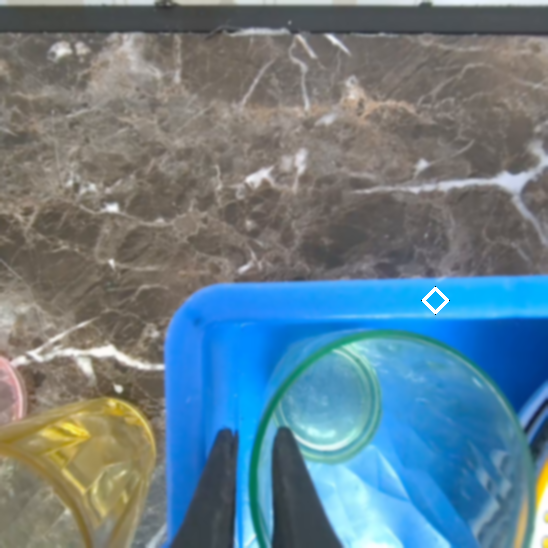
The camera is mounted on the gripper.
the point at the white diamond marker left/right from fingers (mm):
56 right
